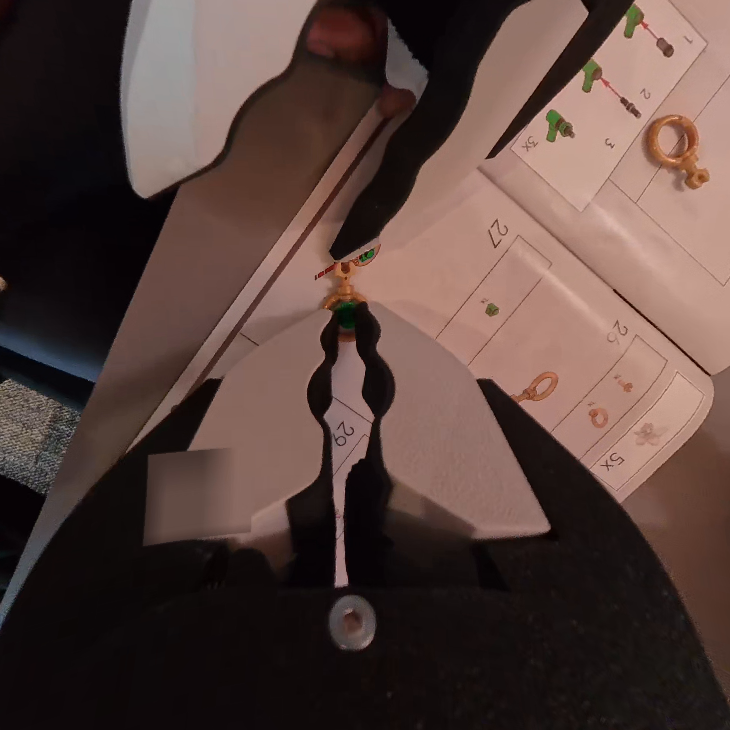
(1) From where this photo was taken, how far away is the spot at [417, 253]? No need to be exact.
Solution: 15 centimetres.
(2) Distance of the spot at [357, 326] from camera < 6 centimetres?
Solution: No.
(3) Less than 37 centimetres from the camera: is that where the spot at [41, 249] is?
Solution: Yes.
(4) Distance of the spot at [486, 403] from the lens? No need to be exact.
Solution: 9 centimetres.
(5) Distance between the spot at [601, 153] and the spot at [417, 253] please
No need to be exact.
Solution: 8 centimetres.
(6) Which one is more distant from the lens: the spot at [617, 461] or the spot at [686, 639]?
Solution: The spot at [617, 461].
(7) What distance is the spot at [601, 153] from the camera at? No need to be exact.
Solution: 15 centimetres.
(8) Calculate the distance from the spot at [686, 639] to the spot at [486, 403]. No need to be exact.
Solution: 5 centimetres.
